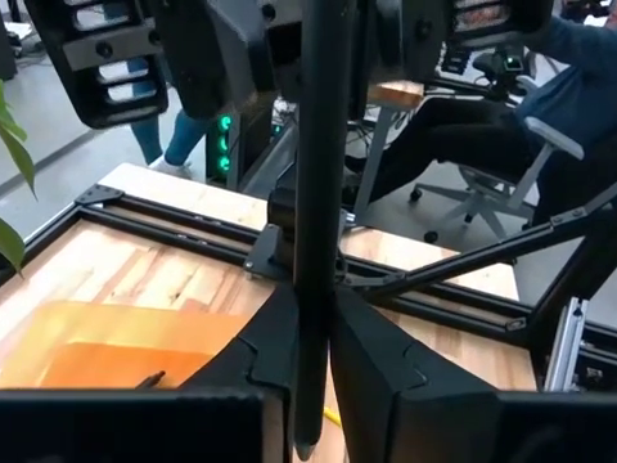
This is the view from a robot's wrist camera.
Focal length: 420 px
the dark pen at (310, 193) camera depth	9.1 centimeters
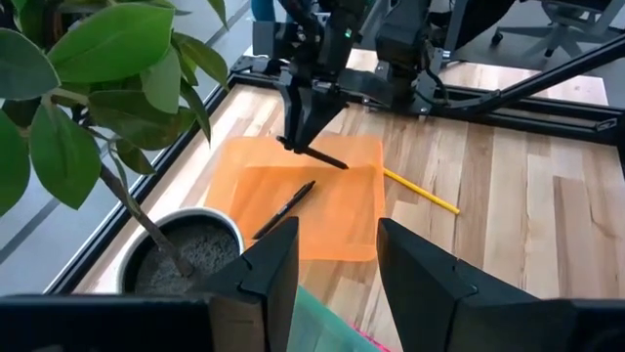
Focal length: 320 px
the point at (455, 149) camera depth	53.7 centimeters
